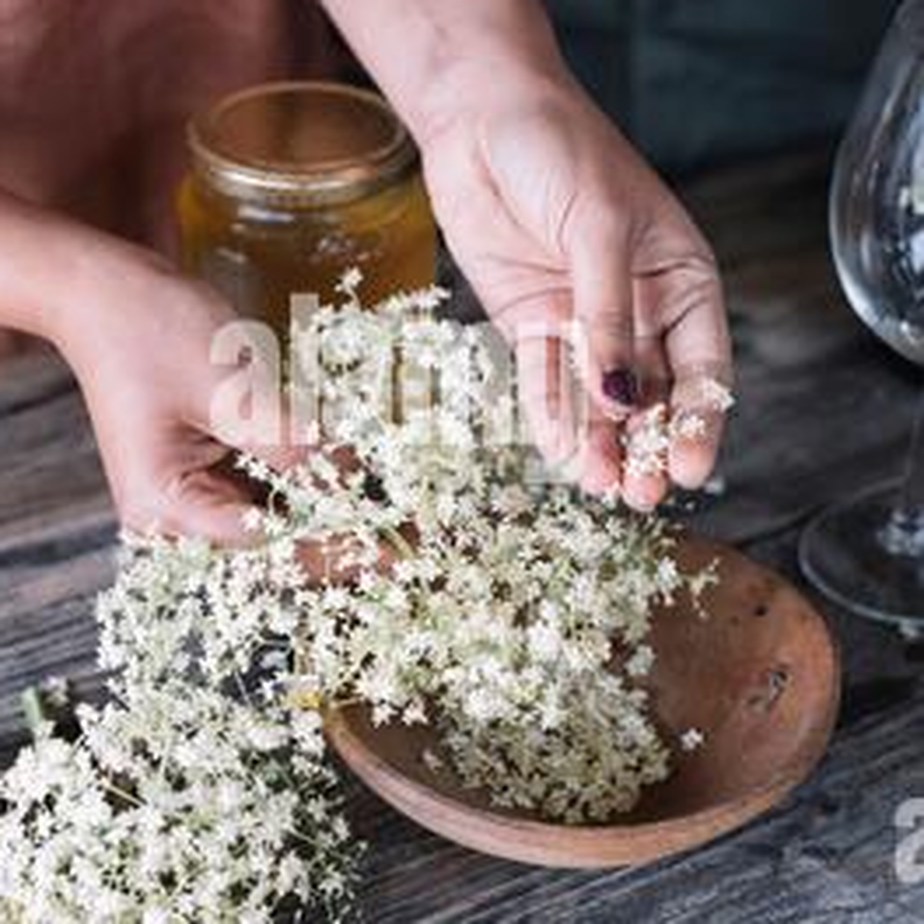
The breadth of the glass jar is about 9.2 cm.
The glass jar sits 120.3 cm from the camera.
As the crow flies, the elderflower cluster @ (435, 575) to the wooden bowl @ (691, 687) is 10.6 cm.
